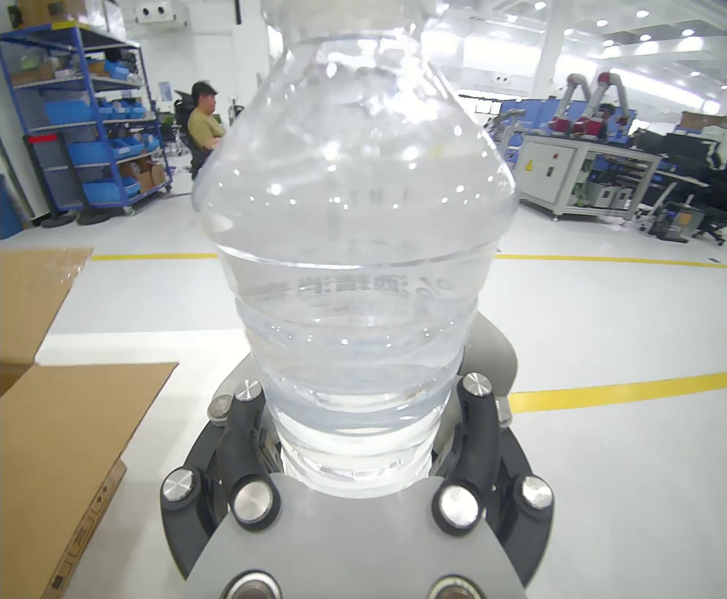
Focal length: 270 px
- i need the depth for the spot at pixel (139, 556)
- 22.2 cm
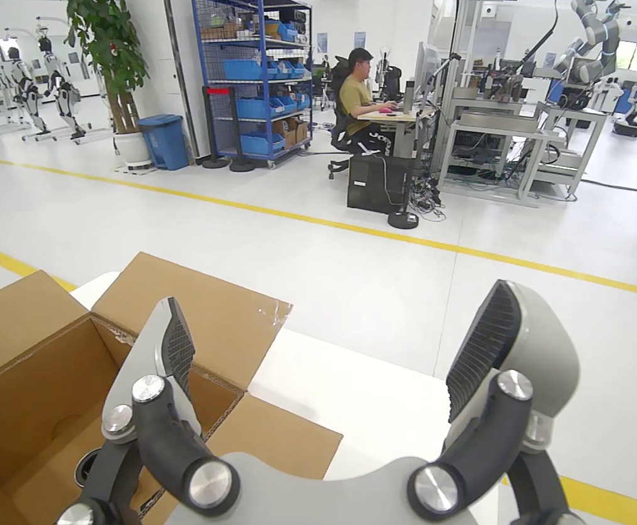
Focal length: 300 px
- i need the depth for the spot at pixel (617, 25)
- 257.4 cm
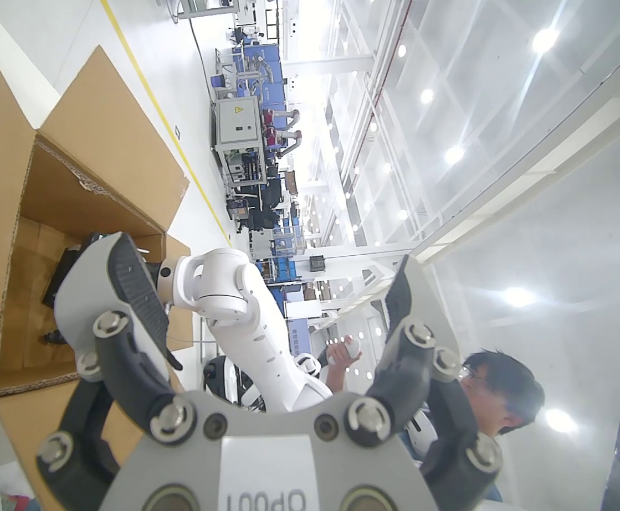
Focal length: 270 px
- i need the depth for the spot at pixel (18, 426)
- 16.6 cm
